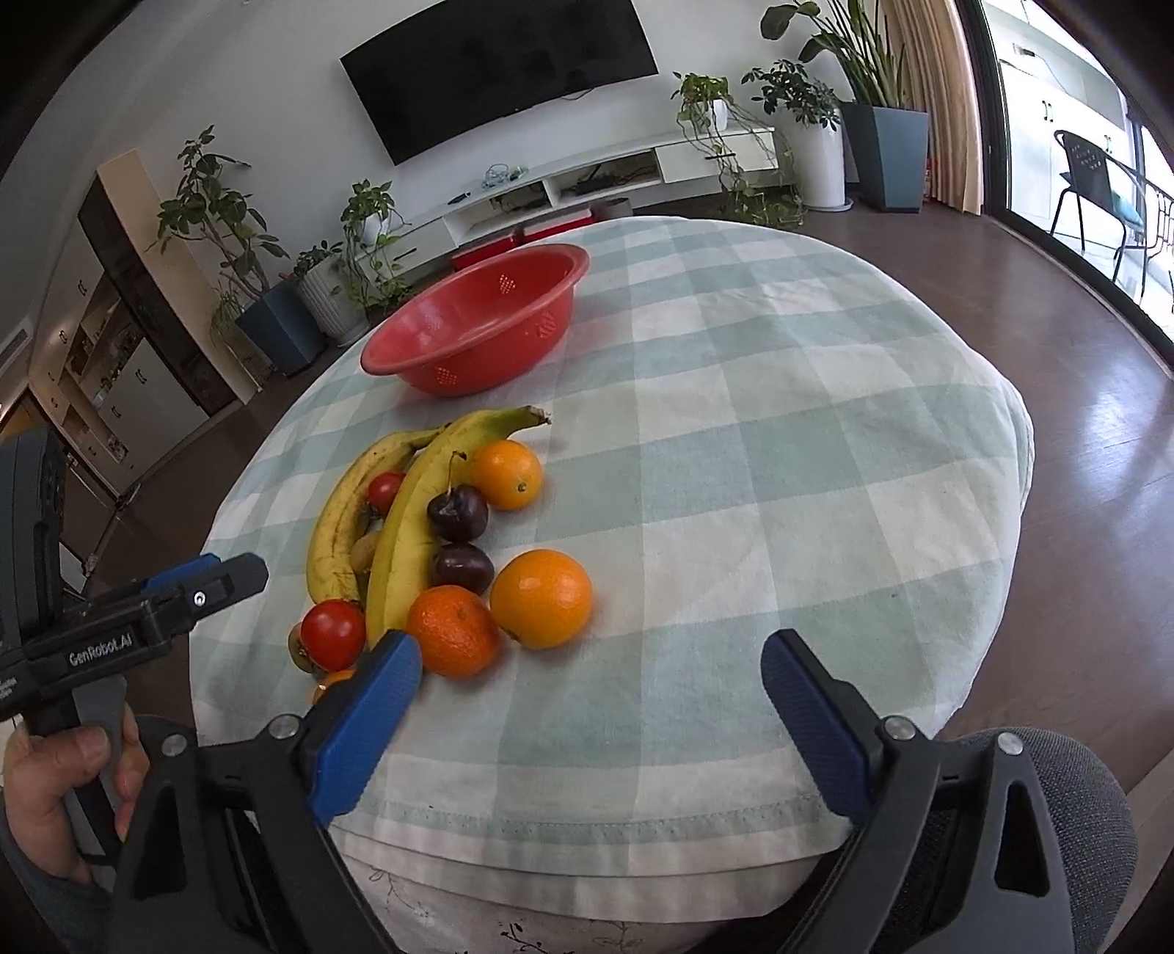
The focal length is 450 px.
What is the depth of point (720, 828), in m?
0.108
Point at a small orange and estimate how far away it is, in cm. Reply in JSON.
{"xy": [507, 472], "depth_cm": 21.6}
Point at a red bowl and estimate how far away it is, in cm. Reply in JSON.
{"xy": [486, 299], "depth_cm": 39.0}
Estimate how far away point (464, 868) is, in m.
0.121
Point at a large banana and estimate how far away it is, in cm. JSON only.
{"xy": [405, 548], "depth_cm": 20.1}
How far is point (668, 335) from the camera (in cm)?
29.6
